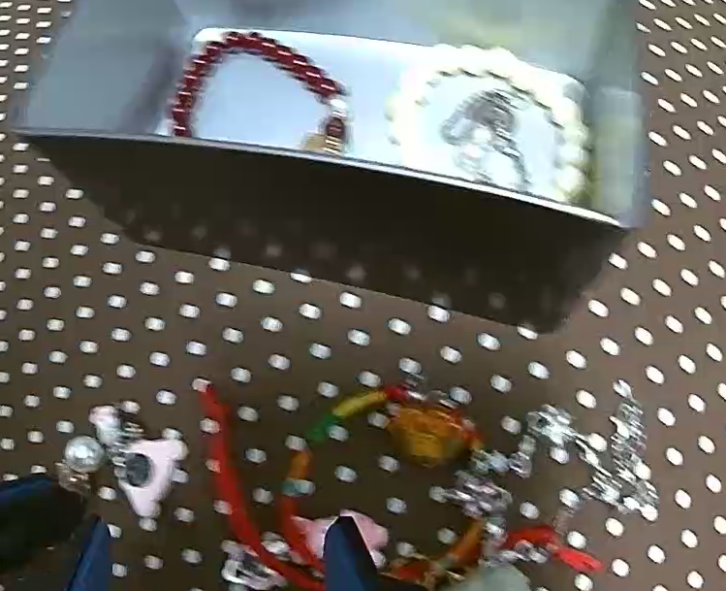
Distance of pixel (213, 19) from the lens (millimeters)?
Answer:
Looks like 190 mm.
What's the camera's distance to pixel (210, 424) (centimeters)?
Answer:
15.2 cm.
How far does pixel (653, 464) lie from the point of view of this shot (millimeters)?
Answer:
142 mm, roughly.
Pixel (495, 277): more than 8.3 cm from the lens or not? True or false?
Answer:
True
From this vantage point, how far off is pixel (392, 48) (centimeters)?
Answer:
Maybe 18.6 cm.
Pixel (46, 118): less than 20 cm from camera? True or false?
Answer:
True
